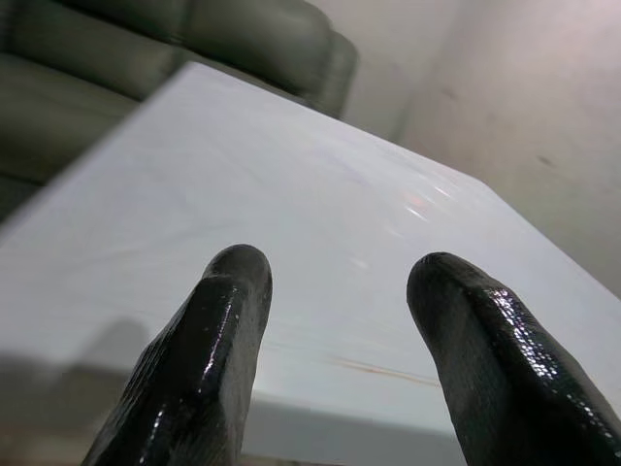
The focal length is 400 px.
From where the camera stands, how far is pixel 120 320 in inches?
7.07

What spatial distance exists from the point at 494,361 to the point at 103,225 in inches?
8.98

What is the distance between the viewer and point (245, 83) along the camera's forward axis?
0.81 m

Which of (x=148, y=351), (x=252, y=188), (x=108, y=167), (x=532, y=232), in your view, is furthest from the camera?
(x=532, y=232)

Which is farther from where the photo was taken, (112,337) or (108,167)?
(108,167)

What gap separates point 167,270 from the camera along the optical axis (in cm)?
22.3

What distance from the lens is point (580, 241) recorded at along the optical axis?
900mm

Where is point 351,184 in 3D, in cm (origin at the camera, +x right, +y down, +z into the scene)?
(5.4, -6.6, 52.7)

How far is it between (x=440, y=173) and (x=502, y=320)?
2.726ft

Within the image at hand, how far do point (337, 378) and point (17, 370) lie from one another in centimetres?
14.3

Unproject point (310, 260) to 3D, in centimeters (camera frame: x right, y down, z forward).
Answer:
(0.0, 2.1, 30.8)

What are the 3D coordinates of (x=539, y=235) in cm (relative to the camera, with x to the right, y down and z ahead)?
(44.0, 0.2, 74.3)

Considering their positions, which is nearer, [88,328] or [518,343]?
[518,343]

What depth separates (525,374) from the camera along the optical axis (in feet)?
0.20

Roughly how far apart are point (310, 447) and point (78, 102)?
1.11 m

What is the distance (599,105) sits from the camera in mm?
941

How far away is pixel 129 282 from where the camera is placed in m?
0.20

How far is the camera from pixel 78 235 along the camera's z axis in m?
0.21

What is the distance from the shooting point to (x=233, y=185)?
36.3cm

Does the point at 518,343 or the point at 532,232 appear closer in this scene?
the point at 518,343

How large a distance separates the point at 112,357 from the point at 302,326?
10.6 centimetres

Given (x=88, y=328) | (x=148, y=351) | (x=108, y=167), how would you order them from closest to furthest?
(x=148, y=351) < (x=88, y=328) < (x=108, y=167)

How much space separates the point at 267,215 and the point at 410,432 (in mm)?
206
